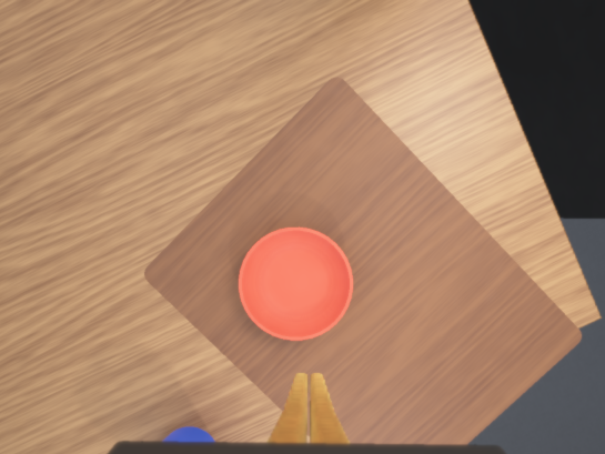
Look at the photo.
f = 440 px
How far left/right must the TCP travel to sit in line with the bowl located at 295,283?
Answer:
Left: 1.4 centimetres
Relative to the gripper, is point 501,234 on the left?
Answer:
Nope
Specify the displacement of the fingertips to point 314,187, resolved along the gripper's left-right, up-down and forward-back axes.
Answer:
Right: 0.4 centimetres, up: 8.4 centimetres and forward: 27.0 centimetres
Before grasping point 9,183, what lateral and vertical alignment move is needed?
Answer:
Left: 29.2 centimetres and up: 8.7 centimetres
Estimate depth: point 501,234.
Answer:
43.9 centimetres
